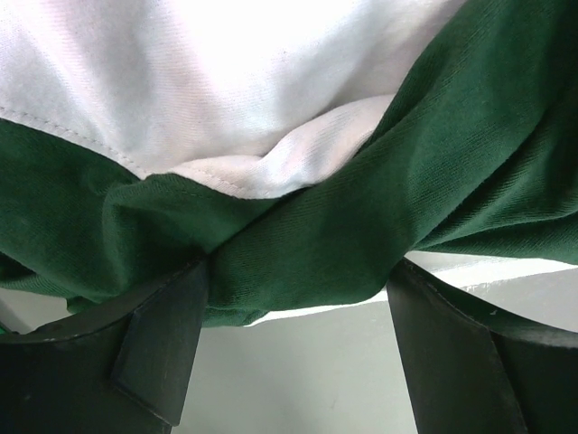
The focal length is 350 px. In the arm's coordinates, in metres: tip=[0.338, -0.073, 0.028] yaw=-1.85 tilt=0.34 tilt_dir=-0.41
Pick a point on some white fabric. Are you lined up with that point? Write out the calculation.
White fabric: at (249, 99)
Spot straight below the gripper: (295, 263)
Error right in the picture ≈ -0.013 m
Error up in the picture ≈ 0.070 m
Picture right, in the arm's axes = (cos(yaw), sin(yaw)) = (cos(-1.85), sin(-1.85)) = (-0.276, -0.961)
Picture up, in the arm's axes = (-sin(yaw), cos(yaw)) = (0.961, -0.276)
Move = error right × picture right + error up × picture up = -0.013 × (-0.276, -0.961) + 0.070 × (0.961, -0.276) = (0.071, -0.007) m
Target = tip + move = (0.338, -0.073) + (0.071, -0.007) = (0.409, -0.080) m
Distance to move = √(0.071² + (-0.007)²) = 0.071 m
Lined up (within 0.02 m)? 0.071 ≥ 0.02, so no
